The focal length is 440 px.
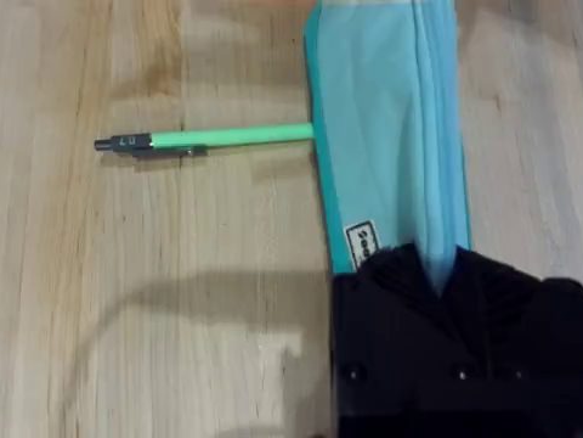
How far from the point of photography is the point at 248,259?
10.68 inches

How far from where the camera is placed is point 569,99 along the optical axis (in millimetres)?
290

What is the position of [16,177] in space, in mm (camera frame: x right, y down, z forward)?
(-170, -26, 287)

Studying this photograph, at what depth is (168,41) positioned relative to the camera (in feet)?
1.00

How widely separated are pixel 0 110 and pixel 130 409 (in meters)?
0.20

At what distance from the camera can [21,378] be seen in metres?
0.26

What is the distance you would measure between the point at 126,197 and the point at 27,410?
130mm

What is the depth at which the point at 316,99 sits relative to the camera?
27.2 cm

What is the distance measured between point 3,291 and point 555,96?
371 millimetres

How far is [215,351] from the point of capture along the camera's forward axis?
0.853 ft

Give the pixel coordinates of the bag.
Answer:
(388,135)

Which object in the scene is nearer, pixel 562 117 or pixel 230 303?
pixel 230 303

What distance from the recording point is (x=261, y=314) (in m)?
0.26

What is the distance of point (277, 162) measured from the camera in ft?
0.93

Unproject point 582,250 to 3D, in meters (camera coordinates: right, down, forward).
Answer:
(0.184, 0.020, 0.266)

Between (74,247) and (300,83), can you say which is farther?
(300,83)

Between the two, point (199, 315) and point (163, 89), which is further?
point (163, 89)

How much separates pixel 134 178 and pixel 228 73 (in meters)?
0.09
